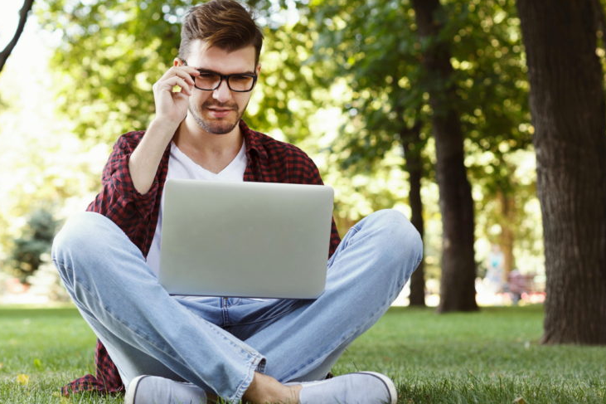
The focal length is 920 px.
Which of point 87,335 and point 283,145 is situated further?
point 87,335

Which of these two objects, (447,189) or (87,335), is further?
(447,189)

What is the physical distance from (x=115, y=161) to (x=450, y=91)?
10672 mm

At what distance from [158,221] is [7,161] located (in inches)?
1242

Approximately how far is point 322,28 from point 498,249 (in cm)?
2262

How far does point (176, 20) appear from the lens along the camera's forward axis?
14980 mm

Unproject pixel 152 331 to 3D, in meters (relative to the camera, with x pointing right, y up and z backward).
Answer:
(-0.47, -0.41, -2.88)

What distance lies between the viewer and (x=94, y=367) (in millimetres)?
5421

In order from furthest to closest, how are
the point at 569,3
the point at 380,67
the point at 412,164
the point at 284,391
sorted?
the point at 412,164 > the point at 380,67 > the point at 569,3 > the point at 284,391

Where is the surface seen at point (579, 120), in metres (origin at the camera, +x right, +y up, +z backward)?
(2.23, 0.66, -7.46)

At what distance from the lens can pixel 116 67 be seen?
16943 millimetres

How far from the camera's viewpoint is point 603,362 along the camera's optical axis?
224 inches

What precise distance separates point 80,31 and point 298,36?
4299mm

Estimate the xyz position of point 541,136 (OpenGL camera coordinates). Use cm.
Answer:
(195, 54, -757)

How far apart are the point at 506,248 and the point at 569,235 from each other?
2712cm

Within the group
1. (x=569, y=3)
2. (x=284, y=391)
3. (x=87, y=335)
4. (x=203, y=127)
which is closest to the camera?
(x=284, y=391)

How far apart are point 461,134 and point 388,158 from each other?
9.14 metres

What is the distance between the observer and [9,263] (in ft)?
106

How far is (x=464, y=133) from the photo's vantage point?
14.8 metres

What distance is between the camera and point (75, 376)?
4658 millimetres

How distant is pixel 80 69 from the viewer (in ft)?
58.5

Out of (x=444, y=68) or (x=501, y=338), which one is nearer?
(x=501, y=338)

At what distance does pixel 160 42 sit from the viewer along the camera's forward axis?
15499 millimetres
